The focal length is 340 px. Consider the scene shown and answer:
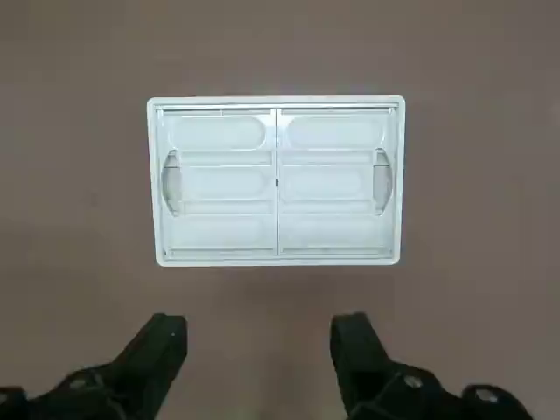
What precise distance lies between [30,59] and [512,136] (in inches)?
32.81

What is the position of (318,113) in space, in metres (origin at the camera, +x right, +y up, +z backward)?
(0.058, 0.165, -0.556)

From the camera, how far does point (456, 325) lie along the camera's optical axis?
24.60 inches

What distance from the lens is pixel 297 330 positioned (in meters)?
0.630

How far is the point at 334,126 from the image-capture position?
0.559 meters

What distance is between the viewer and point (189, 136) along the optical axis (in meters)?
0.560

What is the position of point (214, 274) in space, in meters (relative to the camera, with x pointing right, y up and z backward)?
(-0.124, -0.111, -0.618)

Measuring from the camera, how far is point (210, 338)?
2.081 ft

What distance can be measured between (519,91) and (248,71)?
461 mm

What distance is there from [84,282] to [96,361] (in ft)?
0.521

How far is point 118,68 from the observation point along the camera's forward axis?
1.881 feet

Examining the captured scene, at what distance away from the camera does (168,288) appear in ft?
2.044

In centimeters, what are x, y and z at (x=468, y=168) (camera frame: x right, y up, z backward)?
(32.4, 7.9, -58.6)

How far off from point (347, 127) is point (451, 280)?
335 millimetres

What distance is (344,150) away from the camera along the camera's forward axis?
56.4cm

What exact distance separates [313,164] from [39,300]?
567mm

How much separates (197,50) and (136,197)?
0.905ft

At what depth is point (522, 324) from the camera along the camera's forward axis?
2.043 ft
